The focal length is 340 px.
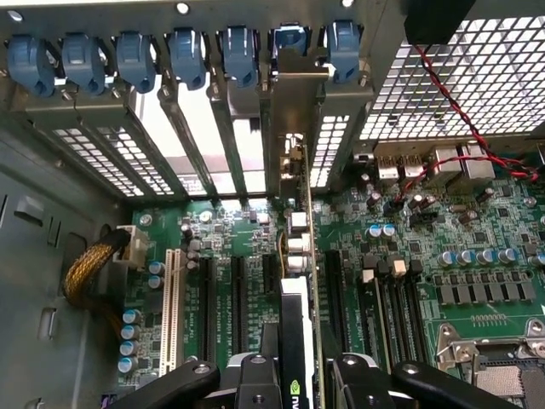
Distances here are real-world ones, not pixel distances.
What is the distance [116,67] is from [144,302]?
142mm

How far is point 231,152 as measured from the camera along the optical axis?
0.18 metres

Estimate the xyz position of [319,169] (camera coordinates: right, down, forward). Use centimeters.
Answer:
(2.9, -2.3, 20.1)

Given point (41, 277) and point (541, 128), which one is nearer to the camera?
point (41, 277)

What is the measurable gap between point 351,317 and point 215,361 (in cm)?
8.8

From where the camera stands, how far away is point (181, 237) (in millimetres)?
228

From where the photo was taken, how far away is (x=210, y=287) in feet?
0.70

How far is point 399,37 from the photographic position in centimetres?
13.3

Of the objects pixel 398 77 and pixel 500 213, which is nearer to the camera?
pixel 398 77

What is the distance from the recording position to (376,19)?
4.92 inches

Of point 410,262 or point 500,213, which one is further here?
point 500,213

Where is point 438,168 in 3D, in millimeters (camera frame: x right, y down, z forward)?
(108, -26, 216)

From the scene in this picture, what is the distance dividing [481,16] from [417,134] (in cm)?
8.5

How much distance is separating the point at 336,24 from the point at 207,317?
174 mm

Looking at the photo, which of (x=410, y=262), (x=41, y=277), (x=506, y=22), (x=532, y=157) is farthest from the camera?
(x=532, y=157)

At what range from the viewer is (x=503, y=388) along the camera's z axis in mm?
193

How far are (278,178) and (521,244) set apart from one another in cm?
17.1

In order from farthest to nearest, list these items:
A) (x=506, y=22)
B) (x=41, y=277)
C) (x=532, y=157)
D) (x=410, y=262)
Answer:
(x=532, y=157), (x=410, y=262), (x=41, y=277), (x=506, y=22)

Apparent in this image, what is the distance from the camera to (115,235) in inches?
6.71

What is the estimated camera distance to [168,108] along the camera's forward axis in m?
0.14

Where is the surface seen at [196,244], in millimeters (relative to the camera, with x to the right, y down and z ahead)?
(-51, 24, 224)

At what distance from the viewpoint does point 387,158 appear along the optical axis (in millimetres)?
228

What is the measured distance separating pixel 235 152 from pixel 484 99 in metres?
0.14
